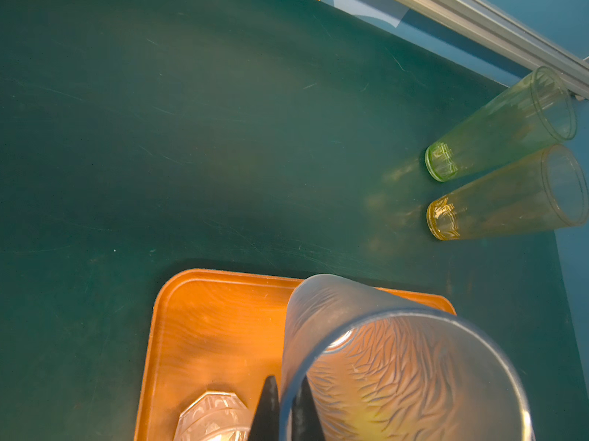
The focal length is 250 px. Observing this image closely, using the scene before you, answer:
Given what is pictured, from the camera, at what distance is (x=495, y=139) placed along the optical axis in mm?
323

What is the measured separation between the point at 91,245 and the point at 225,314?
127 mm

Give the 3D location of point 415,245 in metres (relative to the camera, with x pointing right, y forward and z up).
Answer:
(0.170, 0.360, -0.036)

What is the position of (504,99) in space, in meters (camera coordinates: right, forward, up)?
(0.245, 0.318, 0.131)

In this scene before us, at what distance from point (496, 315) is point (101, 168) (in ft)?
1.841

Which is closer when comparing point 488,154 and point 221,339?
point 221,339

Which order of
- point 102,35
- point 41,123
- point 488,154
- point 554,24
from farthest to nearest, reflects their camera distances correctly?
point 554,24 > point 488,154 > point 102,35 > point 41,123

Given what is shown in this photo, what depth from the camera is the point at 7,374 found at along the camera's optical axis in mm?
158

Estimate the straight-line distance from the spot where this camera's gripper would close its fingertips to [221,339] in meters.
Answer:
0.153

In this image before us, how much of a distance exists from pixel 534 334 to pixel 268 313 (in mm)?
488

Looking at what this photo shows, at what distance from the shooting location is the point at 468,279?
1.288ft

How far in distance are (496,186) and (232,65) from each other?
1.078ft

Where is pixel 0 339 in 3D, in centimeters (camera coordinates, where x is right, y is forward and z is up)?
(-21.5, 16.1, -8.0)

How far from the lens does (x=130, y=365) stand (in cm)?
18.9

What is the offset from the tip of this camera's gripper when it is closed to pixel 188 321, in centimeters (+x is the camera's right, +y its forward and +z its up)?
(-9.1, 12.4, -2.7)

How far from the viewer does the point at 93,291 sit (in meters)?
0.191

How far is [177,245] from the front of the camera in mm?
227

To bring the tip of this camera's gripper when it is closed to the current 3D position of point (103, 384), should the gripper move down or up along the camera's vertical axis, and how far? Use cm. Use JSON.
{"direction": "down", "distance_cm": 6.3}

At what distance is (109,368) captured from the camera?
0.600 ft

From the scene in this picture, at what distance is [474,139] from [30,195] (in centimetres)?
47.6

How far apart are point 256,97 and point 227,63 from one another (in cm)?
4.7

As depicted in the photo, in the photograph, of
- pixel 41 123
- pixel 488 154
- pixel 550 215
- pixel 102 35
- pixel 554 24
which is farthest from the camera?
pixel 554 24

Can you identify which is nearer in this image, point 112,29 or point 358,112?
point 112,29

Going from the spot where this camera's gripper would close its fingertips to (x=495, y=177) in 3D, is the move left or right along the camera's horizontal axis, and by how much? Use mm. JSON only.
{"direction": "right", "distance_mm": 236}

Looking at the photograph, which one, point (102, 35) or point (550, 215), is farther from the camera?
point (550, 215)

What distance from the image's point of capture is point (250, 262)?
0.829 feet

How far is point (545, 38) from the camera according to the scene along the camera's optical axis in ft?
1.555
